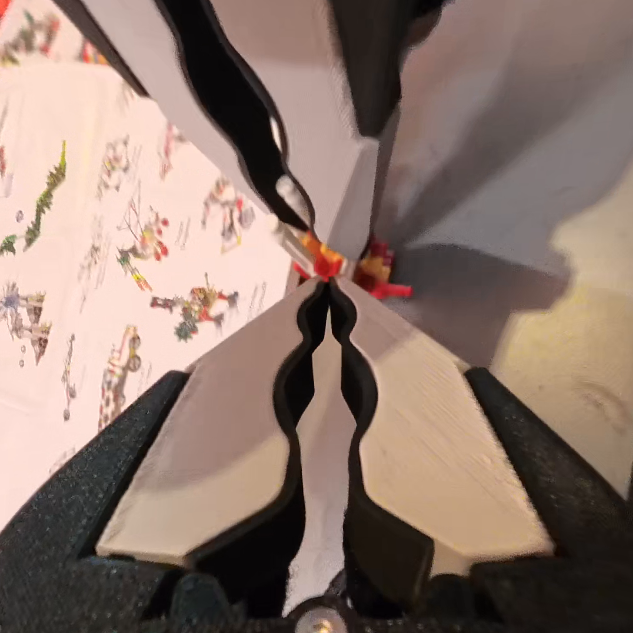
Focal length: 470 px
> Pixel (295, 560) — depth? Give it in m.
0.165 metres
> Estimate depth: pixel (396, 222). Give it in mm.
176 millimetres
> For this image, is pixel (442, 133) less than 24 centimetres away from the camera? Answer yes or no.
yes
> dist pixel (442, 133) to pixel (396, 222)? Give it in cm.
3.6 centimetres
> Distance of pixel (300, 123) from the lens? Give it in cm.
10.4 centimetres
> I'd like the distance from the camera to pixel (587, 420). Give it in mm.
132 millimetres
